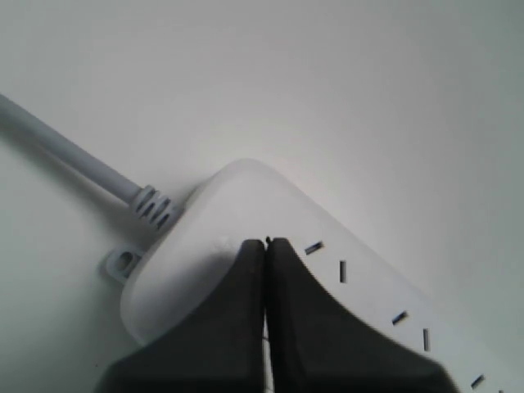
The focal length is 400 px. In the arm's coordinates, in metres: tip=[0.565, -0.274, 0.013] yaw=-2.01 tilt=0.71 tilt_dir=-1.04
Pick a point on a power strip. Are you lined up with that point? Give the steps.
Power strip: at (246, 202)
Going straight down, the gripper lands at: (217, 281)
Error right in the image ≈ -0.002 m
Error up in the image ≈ 0.026 m
Image right, in the arm's axes = (cos(yaw), sin(yaw)) = (cos(-2.01), sin(-2.01)) = (-0.425, -0.905)
Image up, in the arm's axes = (-sin(yaw), cos(yaw)) = (0.905, -0.425)
Move = error right * image right + error up * image up = -0.002 * (-0.425, -0.905) + 0.026 * (0.905, -0.425) = (0.024, -0.009) m
Goal = tip + move = (0.565, -0.274) + (0.024, -0.009) = (0.589, -0.283) m
Distance to move = sqrt(0.024^2 + (-0.009)^2) = 0.026 m
Lined up (within 0.02 m)? 0.026 >= 0.02, so no
